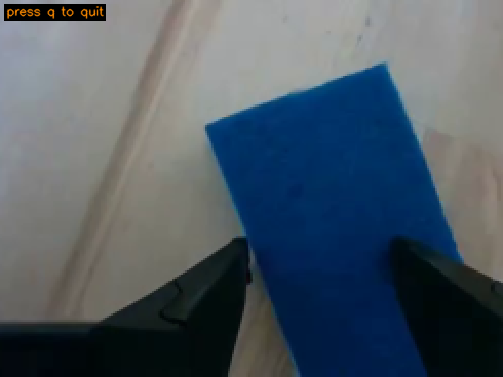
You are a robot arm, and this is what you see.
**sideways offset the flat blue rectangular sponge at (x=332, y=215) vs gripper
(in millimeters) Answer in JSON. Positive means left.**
{"left_mm": -3}

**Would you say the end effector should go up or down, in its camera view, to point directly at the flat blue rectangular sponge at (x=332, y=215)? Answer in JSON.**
{"result": "up"}

